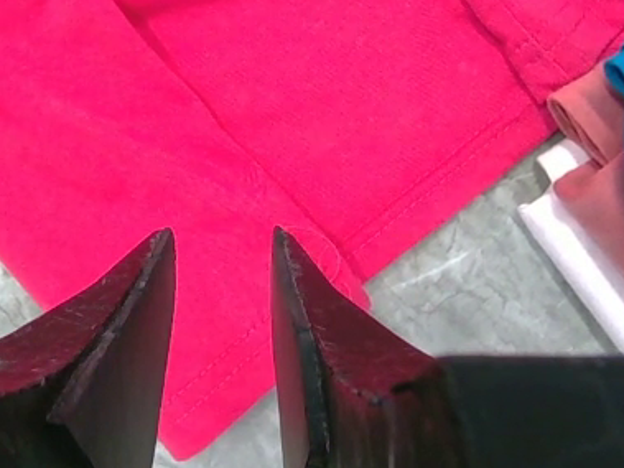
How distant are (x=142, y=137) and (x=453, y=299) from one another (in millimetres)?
124

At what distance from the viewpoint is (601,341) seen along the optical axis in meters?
0.250

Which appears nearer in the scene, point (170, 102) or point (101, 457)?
point (101, 457)

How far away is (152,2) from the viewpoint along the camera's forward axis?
0.674 feet

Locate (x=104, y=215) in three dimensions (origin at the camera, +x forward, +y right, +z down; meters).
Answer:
(0.216, -0.071, -0.006)

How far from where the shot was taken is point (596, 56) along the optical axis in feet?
0.715

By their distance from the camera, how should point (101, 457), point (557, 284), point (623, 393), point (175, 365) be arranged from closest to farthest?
point (623, 393) → point (101, 457) → point (175, 365) → point (557, 284)

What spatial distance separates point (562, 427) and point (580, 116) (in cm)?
19.5

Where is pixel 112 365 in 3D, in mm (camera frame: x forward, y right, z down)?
(82, -25, 17)

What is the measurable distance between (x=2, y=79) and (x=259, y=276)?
10.9 centimetres

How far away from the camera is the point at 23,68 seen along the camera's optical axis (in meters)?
0.203

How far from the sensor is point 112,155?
0.213 metres

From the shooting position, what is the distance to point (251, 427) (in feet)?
0.783

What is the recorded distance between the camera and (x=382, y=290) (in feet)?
0.777

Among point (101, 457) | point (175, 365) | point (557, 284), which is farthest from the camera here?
point (557, 284)

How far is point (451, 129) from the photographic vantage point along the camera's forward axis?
227 millimetres

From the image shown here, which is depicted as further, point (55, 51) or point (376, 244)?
point (376, 244)

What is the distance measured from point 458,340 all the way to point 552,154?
0.073 meters

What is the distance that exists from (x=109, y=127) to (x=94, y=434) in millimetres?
155

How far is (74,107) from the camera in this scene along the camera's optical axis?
0.682 feet

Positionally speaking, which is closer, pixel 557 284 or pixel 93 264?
pixel 93 264

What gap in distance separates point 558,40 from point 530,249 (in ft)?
0.241

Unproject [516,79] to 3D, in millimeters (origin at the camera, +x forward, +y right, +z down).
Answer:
(227, 70, -53)
